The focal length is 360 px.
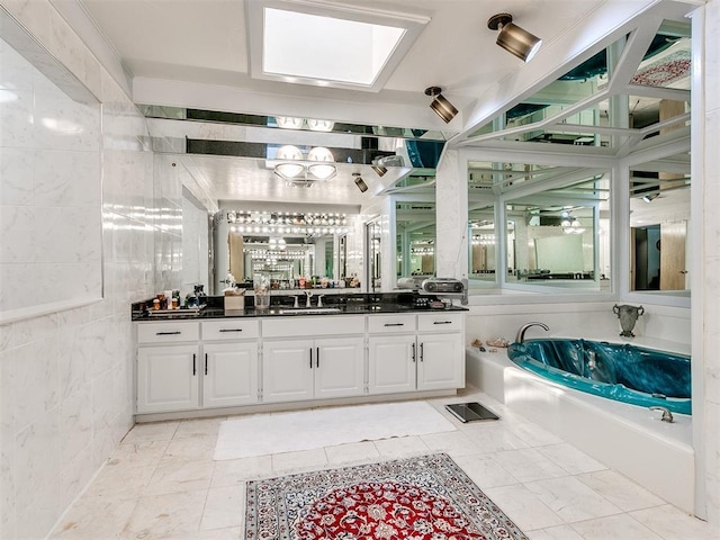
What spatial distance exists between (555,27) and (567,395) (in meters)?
2.36

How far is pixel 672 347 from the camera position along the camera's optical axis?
329cm

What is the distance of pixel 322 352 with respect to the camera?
9.78 ft

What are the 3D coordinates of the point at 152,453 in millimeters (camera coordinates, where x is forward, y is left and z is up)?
(2293, 1314, -1164)

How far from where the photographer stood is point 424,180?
3.78m

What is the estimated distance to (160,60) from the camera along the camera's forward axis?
2525mm

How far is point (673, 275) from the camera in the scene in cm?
351

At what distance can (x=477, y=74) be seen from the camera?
9.01 feet

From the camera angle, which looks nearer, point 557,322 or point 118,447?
point 118,447

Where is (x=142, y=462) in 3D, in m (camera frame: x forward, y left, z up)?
(2.19, 1.31, -1.17)

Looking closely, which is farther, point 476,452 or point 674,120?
point 674,120

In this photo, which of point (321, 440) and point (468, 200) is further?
point (468, 200)

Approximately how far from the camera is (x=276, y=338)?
290 cm

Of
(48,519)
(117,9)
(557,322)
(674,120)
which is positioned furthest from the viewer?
(557,322)

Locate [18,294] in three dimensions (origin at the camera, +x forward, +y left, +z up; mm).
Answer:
(1786, 1683, -119)

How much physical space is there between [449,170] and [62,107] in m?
3.12

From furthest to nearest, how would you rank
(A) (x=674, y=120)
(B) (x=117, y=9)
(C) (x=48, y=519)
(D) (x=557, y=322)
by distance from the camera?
(D) (x=557, y=322)
(A) (x=674, y=120)
(B) (x=117, y=9)
(C) (x=48, y=519)

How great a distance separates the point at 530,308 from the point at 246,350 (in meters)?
2.90

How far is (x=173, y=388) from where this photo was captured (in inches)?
107

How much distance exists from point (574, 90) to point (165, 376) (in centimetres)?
380

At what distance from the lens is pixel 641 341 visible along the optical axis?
353 cm

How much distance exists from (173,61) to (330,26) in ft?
3.70

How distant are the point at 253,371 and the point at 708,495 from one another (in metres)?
2.72
